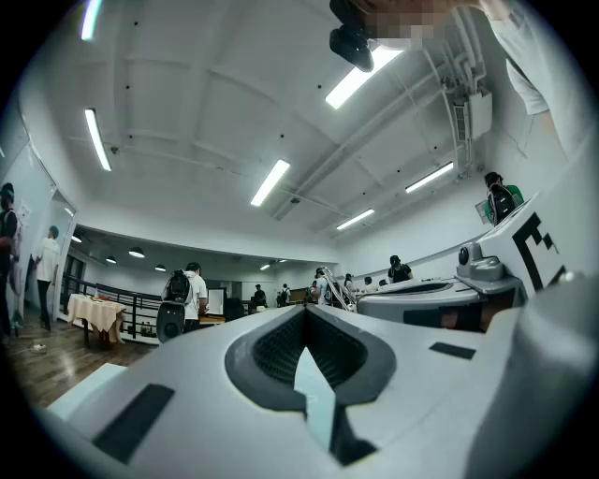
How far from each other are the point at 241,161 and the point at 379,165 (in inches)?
118.91

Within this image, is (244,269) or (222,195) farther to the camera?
(244,269)

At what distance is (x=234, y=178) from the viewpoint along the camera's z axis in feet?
9.437

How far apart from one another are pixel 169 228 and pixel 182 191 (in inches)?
37.89

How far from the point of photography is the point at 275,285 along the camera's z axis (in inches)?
219.77

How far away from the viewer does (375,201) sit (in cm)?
373.1

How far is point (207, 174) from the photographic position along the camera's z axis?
8.602ft

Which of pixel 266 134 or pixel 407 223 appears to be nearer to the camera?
pixel 266 134

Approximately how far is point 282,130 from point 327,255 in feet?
13.231

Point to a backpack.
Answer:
[177, 285]

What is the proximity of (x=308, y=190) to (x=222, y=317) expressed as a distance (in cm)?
306.1

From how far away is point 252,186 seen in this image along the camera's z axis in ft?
10.452

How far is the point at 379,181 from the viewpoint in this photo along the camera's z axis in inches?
125.55

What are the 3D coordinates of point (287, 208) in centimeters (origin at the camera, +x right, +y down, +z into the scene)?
(-39.0, -79.8, 377.1)

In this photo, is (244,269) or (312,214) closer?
(312,214)

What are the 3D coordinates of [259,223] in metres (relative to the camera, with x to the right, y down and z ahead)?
(-1.165, -0.397, 3.782)

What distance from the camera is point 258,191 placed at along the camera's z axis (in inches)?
92.06

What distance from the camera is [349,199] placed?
389.6 cm
